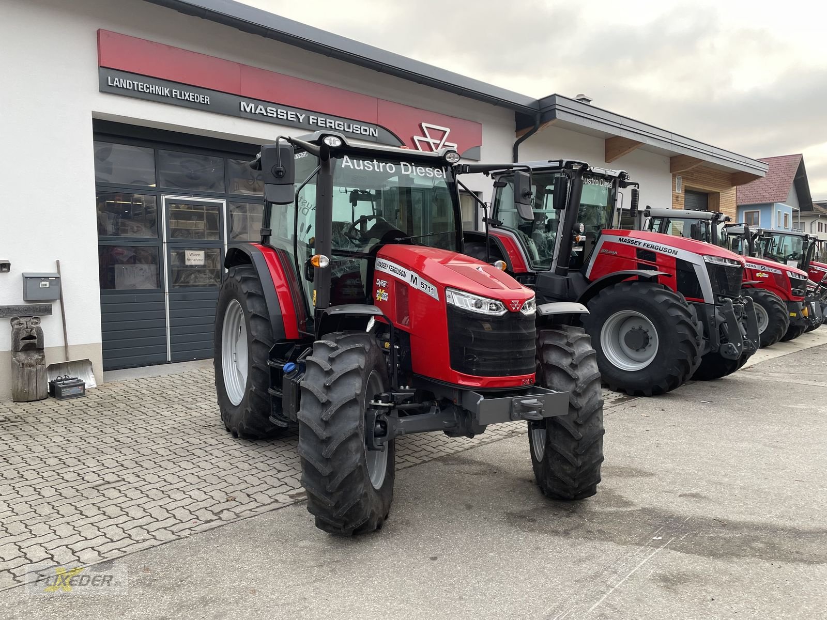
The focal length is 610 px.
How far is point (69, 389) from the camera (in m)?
6.488
